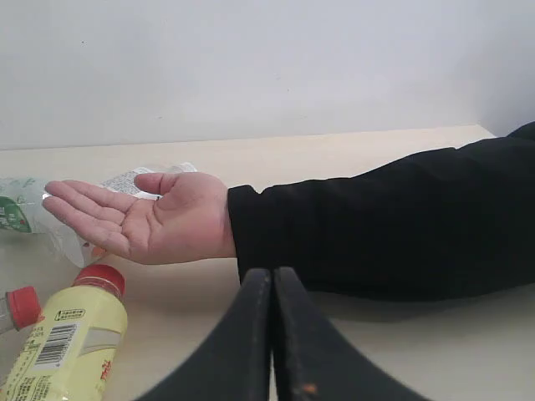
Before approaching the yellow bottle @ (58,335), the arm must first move 0.136 m to the left and 0.115 m down.
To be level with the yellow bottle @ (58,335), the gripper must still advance 0.122 m.
